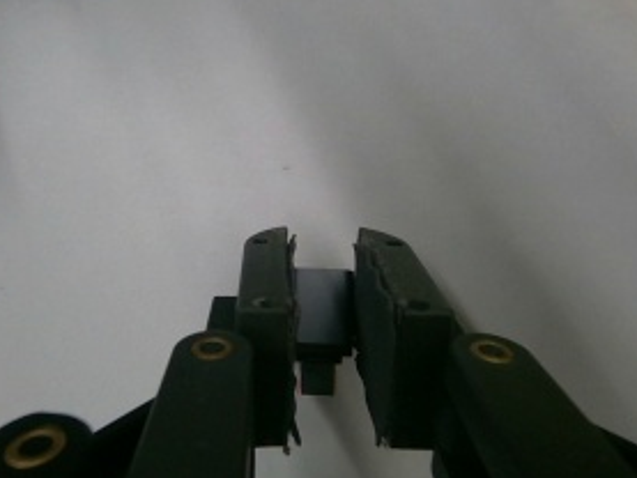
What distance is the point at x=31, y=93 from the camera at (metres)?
0.141
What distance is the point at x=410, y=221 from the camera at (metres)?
0.131
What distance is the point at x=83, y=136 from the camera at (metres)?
0.137
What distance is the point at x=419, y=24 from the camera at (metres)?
0.151
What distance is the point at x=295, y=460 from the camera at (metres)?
0.112
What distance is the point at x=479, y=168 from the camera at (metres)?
0.136
